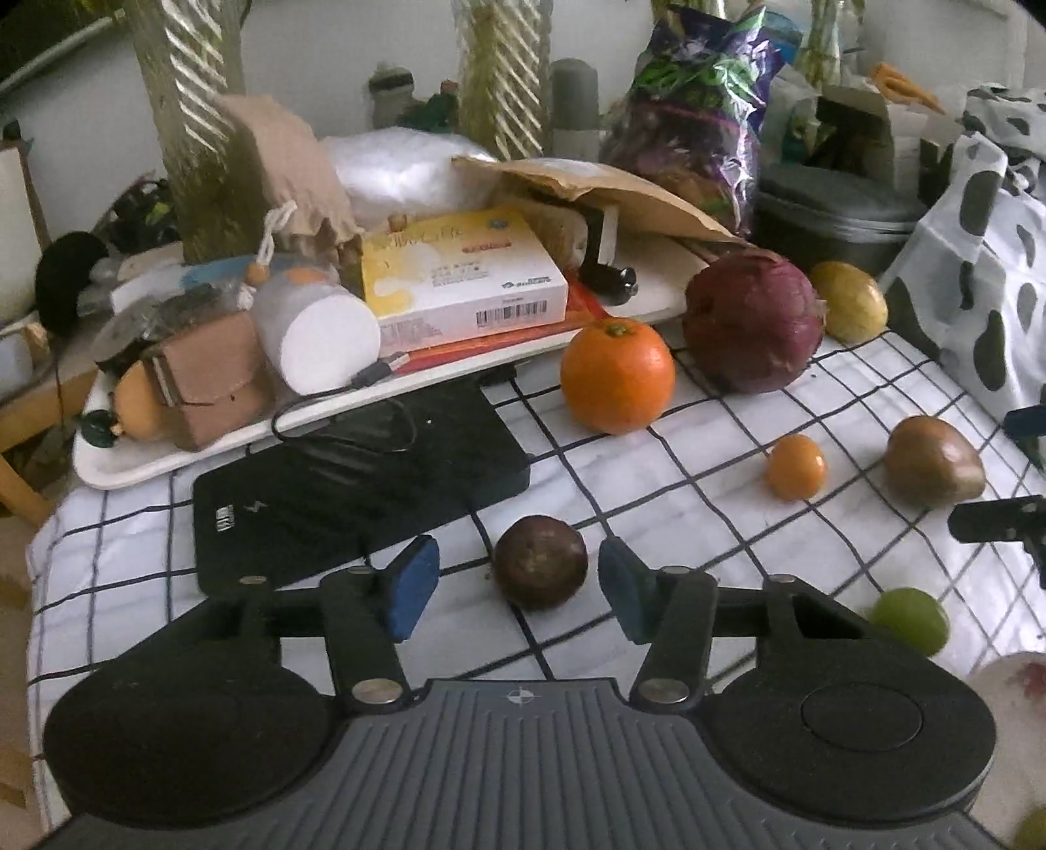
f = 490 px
Of the dark brown round fruit @ (539, 559) and the black case @ (285, 514), the smaller one in real life is the dark brown round fruit.
versus the dark brown round fruit @ (539, 559), the yellow fruit @ (855, 320) in camera depth: farther
the depth move for the tiny orange @ (797, 467) to reach the cluttered tray @ (662, 263), relative to the camera, is farther
The answer for where the black case @ (285, 514) is vertically in the image relative to the cluttered tray @ (662, 263) is down.
With respect to the black case @ (285, 514), the tiny orange @ (797, 467) is positioned to the right in the frame.
With the camera unmoved, the horizontal direction the yellow fruit @ (855, 320) must move in to be centred is left.
direction to move the black case @ (285, 514) to reach the dark brown round fruit @ (539, 559), left or right: right
The cluttered tray @ (662, 263) lies, in relation to the black case @ (285, 514), on the right side of it in the image.
